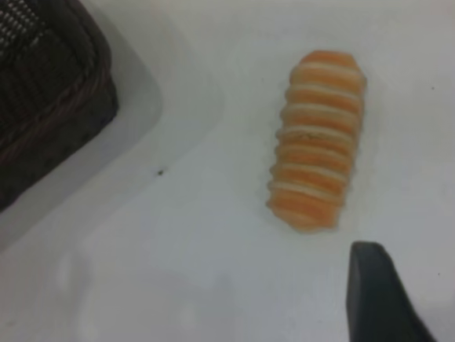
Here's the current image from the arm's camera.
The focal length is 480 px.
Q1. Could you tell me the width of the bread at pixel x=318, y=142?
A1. 6.1 centimeters

